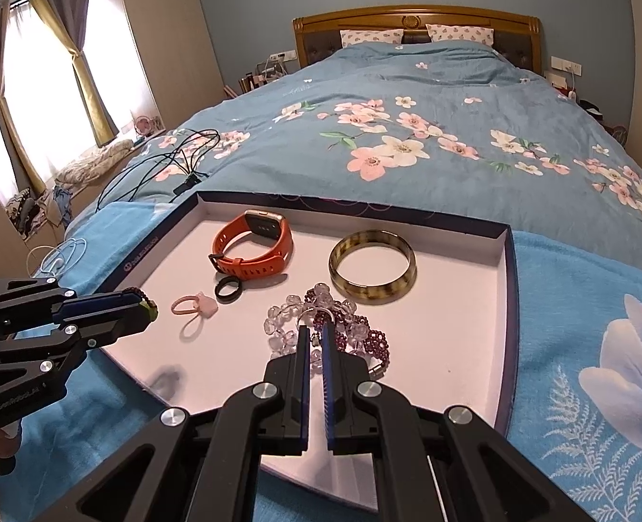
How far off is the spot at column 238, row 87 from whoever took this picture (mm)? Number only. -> 2421
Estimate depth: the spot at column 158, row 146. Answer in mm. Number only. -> 913
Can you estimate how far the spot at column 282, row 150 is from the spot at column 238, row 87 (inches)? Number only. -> 99.8
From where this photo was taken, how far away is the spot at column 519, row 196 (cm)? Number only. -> 35.6
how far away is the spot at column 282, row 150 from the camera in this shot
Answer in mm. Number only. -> 506
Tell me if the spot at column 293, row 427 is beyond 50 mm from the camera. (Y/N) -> Y
